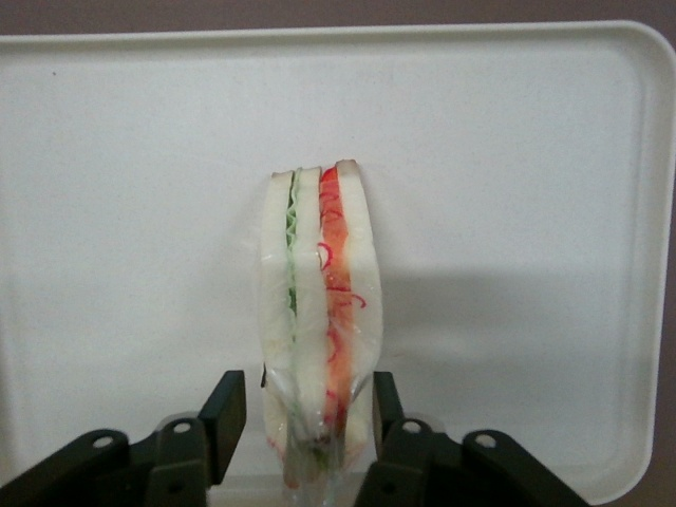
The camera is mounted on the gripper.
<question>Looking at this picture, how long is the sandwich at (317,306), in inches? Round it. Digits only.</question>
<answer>6</answer>
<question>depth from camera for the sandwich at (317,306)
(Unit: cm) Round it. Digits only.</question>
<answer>15</answer>
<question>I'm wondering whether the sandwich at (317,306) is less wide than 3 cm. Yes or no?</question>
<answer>no</answer>
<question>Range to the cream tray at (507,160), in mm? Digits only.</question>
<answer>221</answer>
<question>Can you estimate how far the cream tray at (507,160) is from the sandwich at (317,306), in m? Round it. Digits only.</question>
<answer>0.14</answer>
